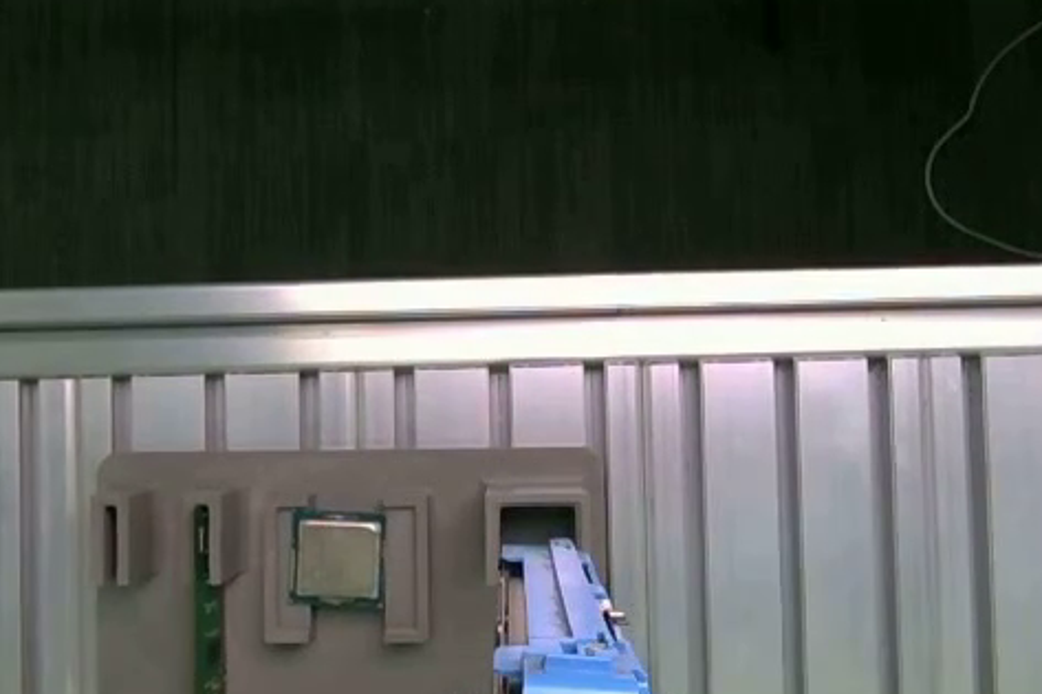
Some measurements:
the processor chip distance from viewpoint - 34.0 centimetres
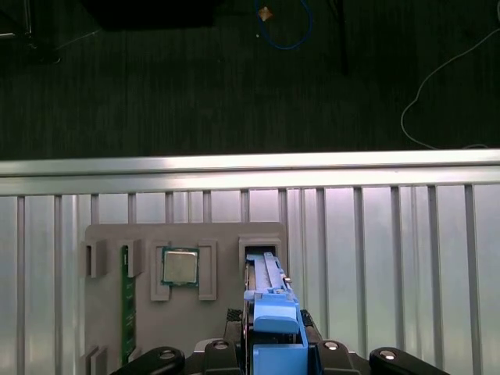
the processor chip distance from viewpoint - 30.1 centimetres
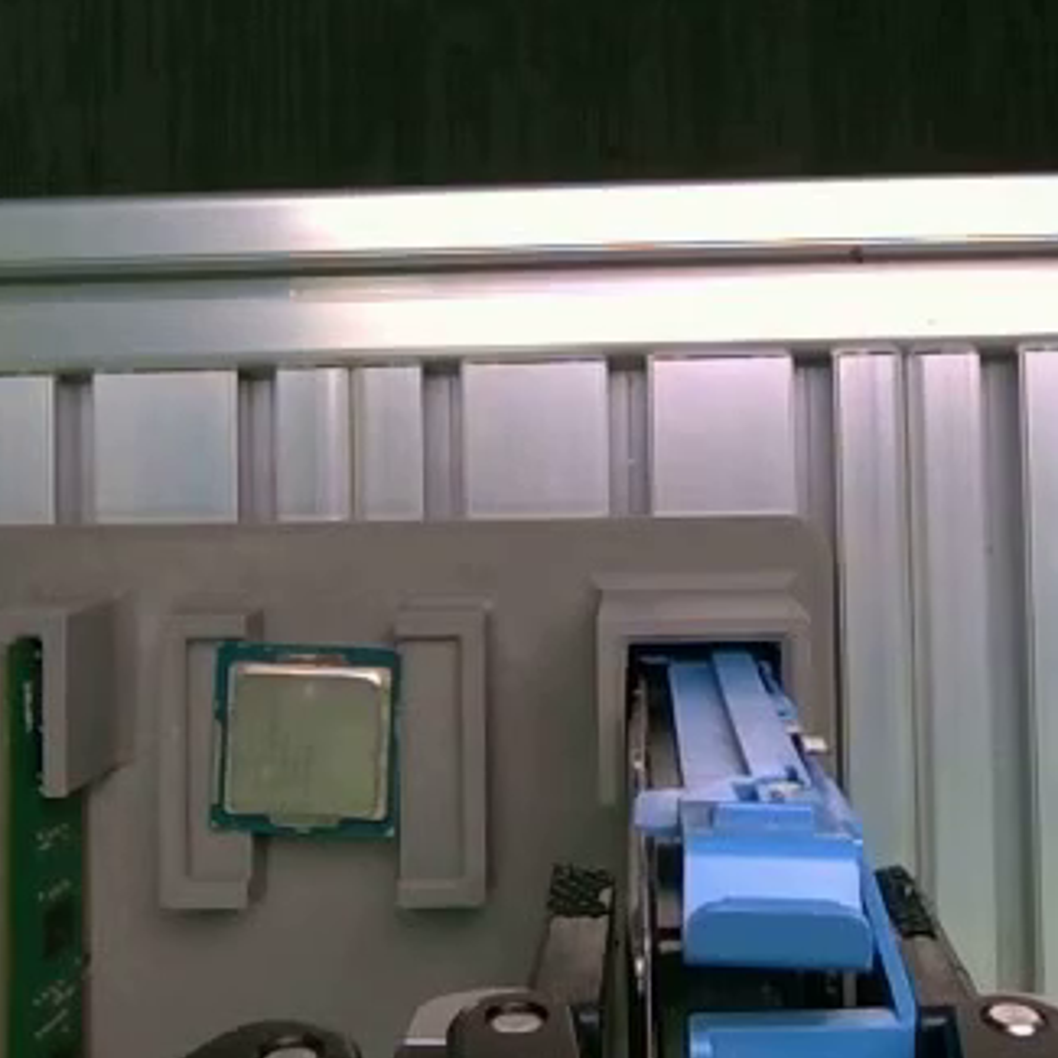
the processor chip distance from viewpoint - 25.1 centimetres
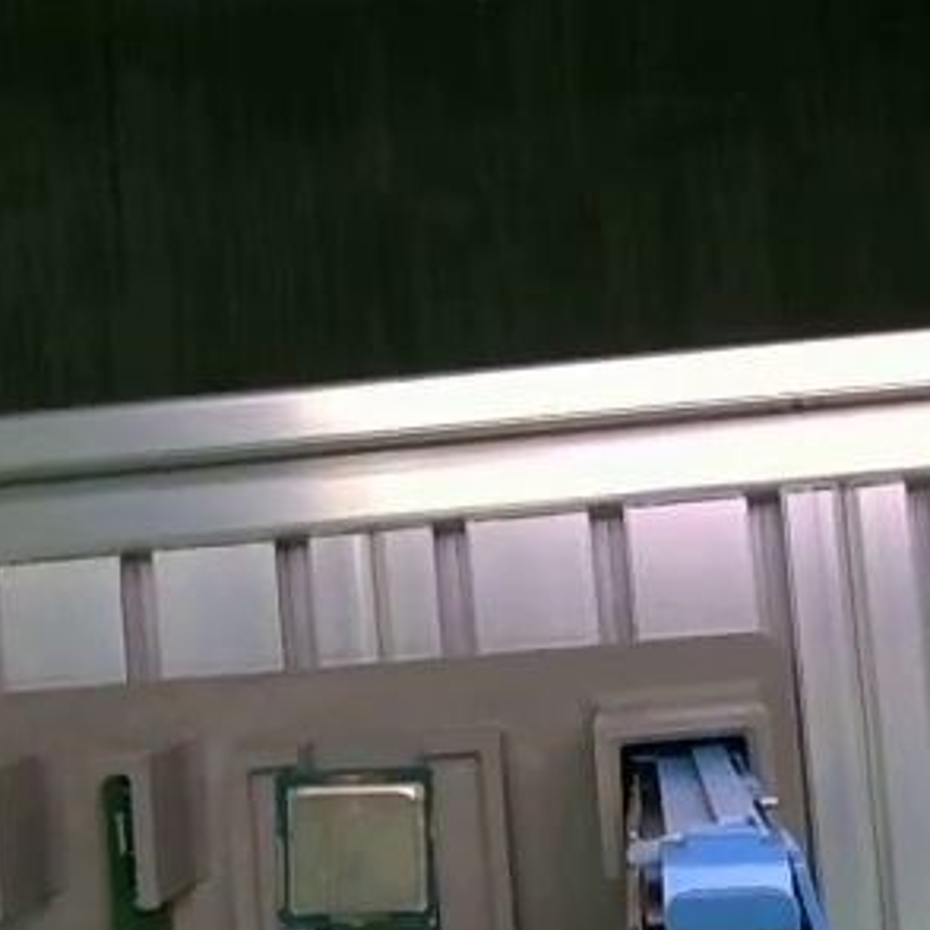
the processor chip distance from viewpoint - 28.9 centimetres
